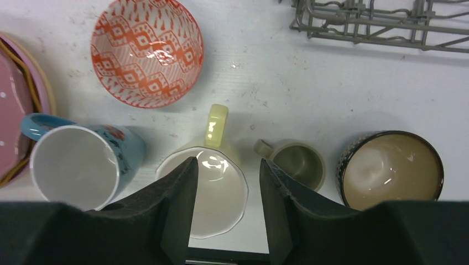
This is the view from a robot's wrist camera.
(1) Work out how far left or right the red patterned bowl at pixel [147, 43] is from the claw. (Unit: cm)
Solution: 10.0 cm to the left
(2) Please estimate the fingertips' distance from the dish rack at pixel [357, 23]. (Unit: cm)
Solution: 25.8 cm
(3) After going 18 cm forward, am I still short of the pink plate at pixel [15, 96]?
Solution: no
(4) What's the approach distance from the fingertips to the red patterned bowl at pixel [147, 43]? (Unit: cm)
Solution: 18.5 cm
